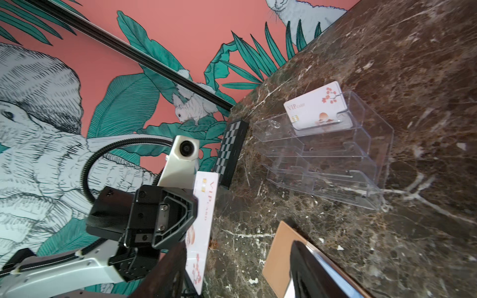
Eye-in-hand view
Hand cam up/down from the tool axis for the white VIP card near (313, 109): up
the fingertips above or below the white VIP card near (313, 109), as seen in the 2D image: below
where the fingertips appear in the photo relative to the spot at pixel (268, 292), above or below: above
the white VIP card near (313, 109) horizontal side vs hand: right
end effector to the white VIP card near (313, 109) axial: 16.4 cm
